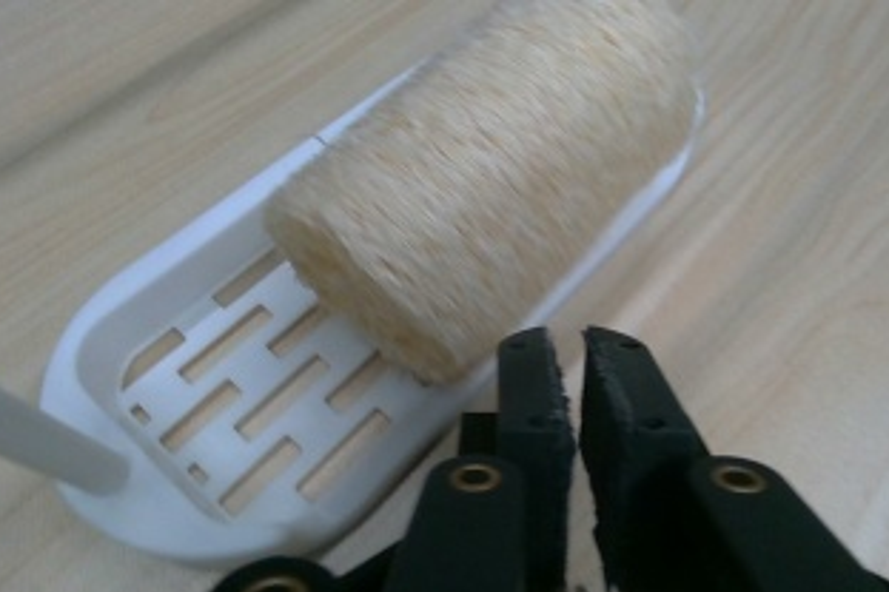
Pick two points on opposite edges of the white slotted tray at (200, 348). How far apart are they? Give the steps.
Actual span ≈ 6.8 cm
Edge pixels: (188, 227), (381, 495)
Span in the image = √((381 − 188)² + (495 − 227)²) = 330 px
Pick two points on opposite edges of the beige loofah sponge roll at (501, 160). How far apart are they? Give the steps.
Actual span ≈ 4.4 cm
Edge pixels: (424, 70), (579, 252)
Span in the image = √((579 − 424)² + (252 − 70)²) = 239 px
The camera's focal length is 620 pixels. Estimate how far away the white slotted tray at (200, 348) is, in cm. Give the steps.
Depth = focal length × actual span ÷ span in the image = 620 × 6.8 ÷ 330 = 12.8 cm
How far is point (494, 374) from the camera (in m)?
0.130
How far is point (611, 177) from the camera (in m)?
0.120
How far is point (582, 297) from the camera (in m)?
0.144
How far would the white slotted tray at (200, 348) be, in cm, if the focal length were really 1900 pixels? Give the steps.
Depth = focal length × actual span ÷ span in the image = 1900 × 6.8 ÷ 330 = 39.2 cm
